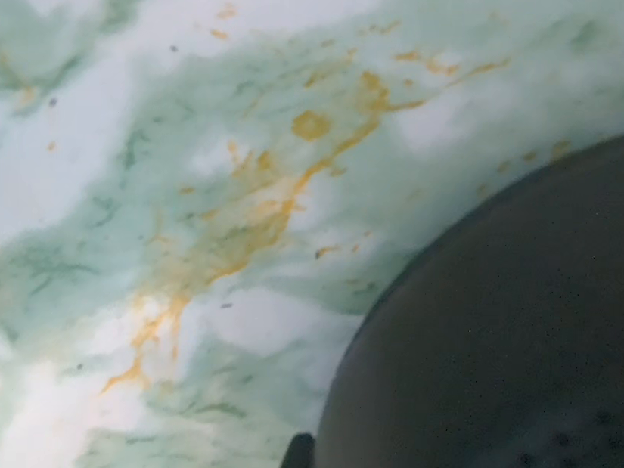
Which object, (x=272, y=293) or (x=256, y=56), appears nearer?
(x=256, y=56)

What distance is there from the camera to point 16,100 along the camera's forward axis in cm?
7.2

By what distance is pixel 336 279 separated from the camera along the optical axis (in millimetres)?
87

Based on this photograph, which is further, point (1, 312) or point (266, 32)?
point (1, 312)

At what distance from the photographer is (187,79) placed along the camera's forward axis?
0.228ft

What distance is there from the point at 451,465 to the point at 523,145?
0.139 ft

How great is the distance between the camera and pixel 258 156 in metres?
0.075

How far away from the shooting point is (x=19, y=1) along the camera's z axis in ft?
0.213

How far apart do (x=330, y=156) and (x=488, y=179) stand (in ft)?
0.080

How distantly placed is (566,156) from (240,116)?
48 mm

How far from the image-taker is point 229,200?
80mm

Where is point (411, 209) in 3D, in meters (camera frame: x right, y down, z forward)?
(0.016, -0.004, 0.080)

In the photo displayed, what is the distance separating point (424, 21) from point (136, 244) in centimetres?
5.5

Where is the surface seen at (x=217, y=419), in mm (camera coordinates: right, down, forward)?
(-18, 34, 107)

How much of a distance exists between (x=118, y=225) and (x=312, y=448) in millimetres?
47

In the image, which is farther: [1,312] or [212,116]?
[1,312]

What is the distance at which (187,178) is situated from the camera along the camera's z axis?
7.8cm

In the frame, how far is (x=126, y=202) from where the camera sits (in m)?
0.080

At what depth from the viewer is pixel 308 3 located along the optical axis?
64 mm

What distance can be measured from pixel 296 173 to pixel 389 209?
16 mm

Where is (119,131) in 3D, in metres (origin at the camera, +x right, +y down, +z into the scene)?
(-0.027, -0.014, 0.074)
